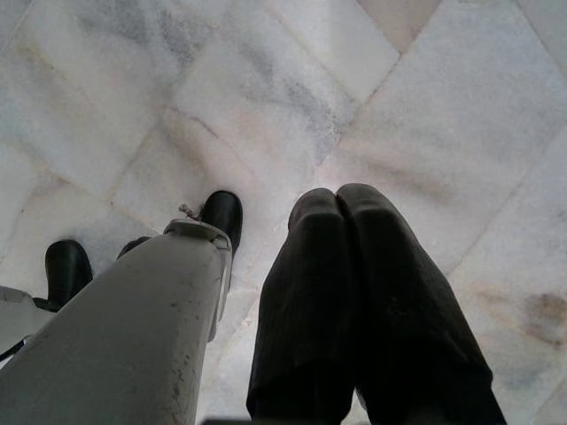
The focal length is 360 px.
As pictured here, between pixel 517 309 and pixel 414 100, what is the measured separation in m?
0.449

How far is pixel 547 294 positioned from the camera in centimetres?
67.8

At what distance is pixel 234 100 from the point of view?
596 millimetres

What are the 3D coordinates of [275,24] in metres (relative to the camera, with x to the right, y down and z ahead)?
(-0.011, -0.304, 0.585)

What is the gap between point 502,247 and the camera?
2.158ft

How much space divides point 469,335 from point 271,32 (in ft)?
1.983

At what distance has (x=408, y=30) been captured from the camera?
59.7 centimetres

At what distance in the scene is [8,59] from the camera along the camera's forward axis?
0.576m

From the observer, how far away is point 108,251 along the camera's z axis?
2.014ft

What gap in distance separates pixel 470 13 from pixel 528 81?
15.7cm

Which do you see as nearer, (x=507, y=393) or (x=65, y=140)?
(x=65, y=140)

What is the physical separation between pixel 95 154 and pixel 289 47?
1.219 feet

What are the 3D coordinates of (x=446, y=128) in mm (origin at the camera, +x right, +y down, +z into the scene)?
(286, -139, 621)

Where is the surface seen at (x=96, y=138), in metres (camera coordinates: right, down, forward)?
(-0.313, -0.117, 0.594)

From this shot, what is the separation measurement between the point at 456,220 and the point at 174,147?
1.697 feet

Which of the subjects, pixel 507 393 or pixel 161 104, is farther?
pixel 507 393

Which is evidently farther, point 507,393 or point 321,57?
point 507,393

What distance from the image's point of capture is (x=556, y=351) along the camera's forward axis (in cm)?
69.4

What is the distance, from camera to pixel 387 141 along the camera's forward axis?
617mm

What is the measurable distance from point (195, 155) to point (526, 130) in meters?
0.588

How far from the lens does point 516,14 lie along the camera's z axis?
1.988ft
